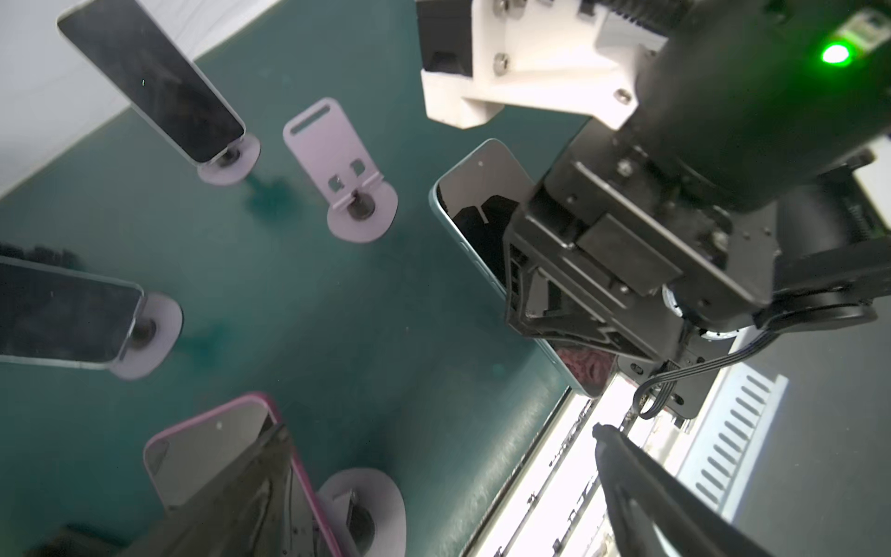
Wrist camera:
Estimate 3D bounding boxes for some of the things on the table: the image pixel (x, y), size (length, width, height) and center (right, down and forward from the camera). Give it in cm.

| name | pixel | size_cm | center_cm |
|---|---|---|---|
| pink phone stand | [363, 206] | [8.0, 7.0, 11.0] | [-9.9, -9.5, 31.6] |

